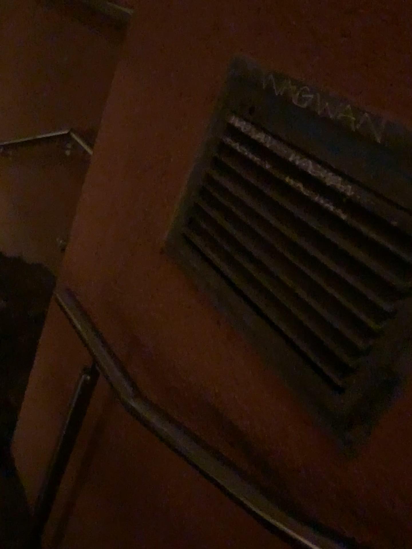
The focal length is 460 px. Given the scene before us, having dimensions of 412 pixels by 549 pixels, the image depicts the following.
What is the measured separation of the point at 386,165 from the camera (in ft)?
1.81

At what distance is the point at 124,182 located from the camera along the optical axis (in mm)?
1065

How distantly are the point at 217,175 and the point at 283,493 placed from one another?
511mm

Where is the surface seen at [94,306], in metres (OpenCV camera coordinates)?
(-0.28, 0.10, 1.16)

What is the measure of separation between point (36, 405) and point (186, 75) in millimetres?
1172

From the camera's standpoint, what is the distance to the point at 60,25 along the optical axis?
2889mm

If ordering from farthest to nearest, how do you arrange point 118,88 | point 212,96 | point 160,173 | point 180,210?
point 118,88
point 160,173
point 180,210
point 212,96

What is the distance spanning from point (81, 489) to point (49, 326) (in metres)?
0.50

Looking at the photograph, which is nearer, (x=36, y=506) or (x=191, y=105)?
(x=191, y=105)

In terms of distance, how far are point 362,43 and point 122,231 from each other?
2.12 ft

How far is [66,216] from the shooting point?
2766mm

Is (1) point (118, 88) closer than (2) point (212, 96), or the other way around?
(2) point (212, 96)

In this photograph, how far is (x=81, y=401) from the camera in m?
1.02

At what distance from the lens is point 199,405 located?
2.76ft

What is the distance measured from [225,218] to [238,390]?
285 millimetres

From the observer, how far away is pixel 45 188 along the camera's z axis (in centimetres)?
307

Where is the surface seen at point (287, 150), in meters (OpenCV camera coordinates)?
(0.12, -0.17, 0.67)

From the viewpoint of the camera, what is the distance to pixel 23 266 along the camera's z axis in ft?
9.33

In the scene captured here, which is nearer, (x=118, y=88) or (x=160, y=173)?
(x=160, y=173)

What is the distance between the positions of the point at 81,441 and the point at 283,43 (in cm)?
102

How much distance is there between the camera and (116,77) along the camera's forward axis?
1110 mm

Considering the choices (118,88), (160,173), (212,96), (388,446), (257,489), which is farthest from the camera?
(118,88)

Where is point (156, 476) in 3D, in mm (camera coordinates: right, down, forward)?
(-102, 433, 959)
